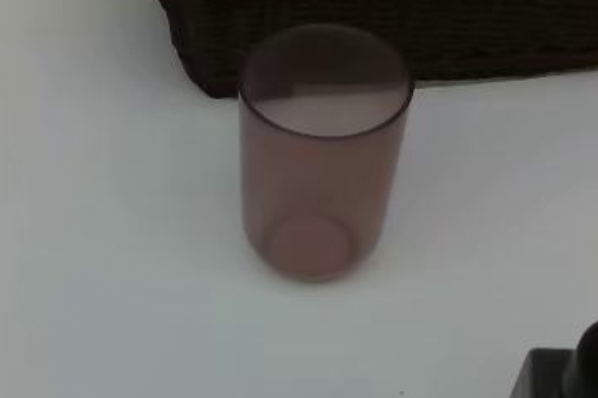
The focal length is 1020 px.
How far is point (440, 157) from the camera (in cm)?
49.1
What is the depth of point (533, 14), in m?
0.48
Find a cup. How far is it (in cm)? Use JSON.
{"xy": [323, 165], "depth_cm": 37.5}
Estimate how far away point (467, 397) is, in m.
0.40
